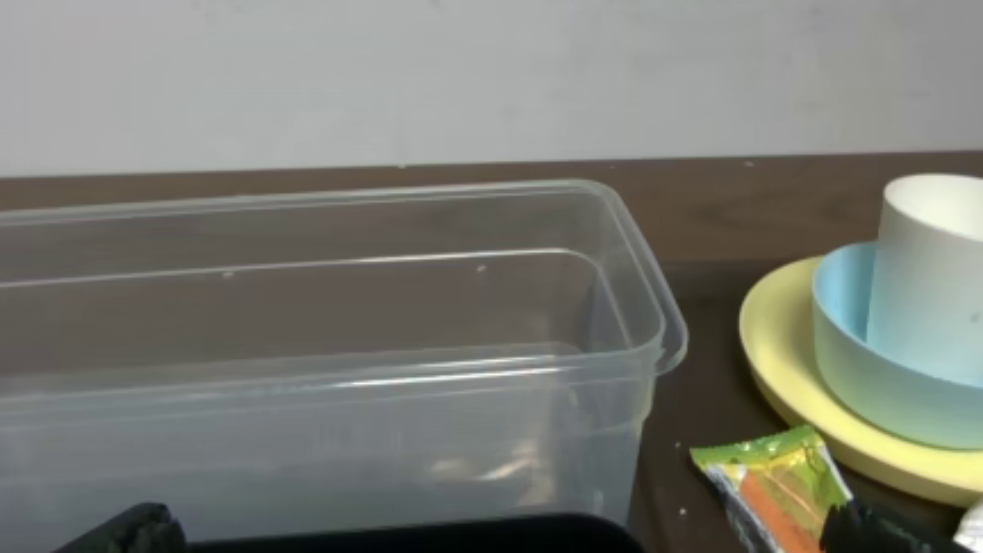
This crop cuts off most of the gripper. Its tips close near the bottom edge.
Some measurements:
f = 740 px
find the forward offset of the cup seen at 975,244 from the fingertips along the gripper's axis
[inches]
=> approximately 8.1 in
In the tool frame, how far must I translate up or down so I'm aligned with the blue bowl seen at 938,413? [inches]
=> down 4.4 in
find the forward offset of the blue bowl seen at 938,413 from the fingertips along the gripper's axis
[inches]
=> approximately 7.1 in
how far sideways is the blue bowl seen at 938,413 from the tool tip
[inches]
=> right 7.2 in
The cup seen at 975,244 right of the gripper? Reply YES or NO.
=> YES
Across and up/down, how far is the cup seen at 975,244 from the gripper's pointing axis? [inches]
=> right 7.6 in / down 1.8 in
